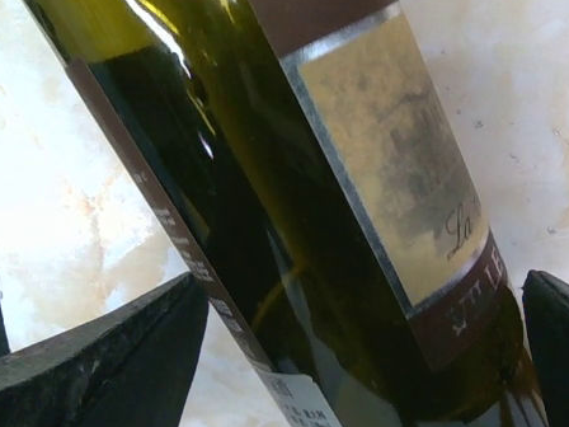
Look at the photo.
1. Give the depth of the surface at 498,130 relative to the camera.
about 17.9 centimetres
2. Between the surface at 523,61 and the surface at 365,395, what's closest to the camera?
the surface at 365,395
3. When you look at this picture and think about how far things are from the camera, which would you say is nearer, the surface at 423,254 or the surface at 113,285?
the surface at 423,254
4. Has the surface at 394,413 got more than 24 centimetres of space between it and the camera?
no
5. is the surface at 116,425 further away than 6 centimetres from cam
yes
